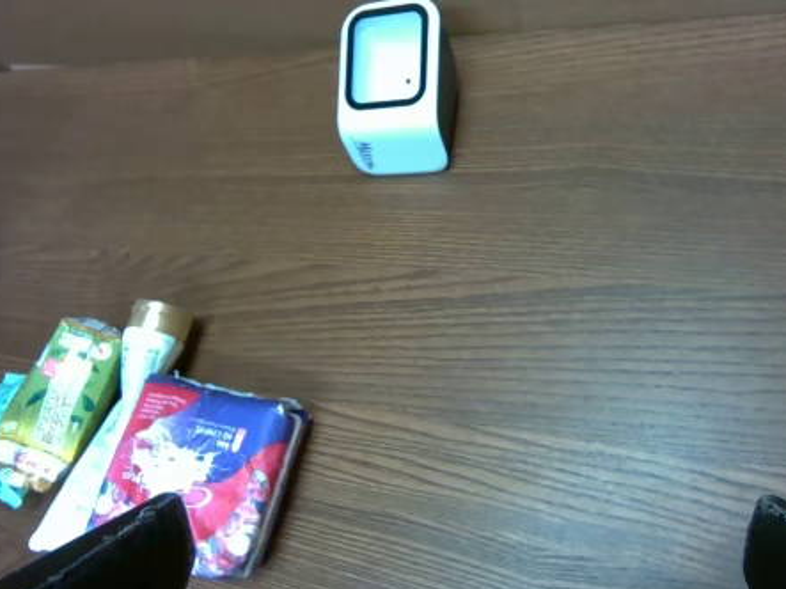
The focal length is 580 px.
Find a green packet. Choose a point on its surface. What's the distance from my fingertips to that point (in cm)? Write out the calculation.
Where the fingertips would meet: pixel (463, 527), depth ≈ 9.5 cm
Green packet: pixel (54, 414), depth ≈ 47.3 cm
Forward = object depth - fingertip depth = 47.3 - 9.5 = 37.8 cm
Right of the fingertips ≈ -34.0 cm
Down from the fingertips ≈ 4.6 cm
Straight-line distance = √(forward² + right² + down²) = √(37.8² + (-34.0)² + 4.6²) = 51.0 cm
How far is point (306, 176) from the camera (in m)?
0.550
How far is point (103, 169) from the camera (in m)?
0.637
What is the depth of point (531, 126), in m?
0.499
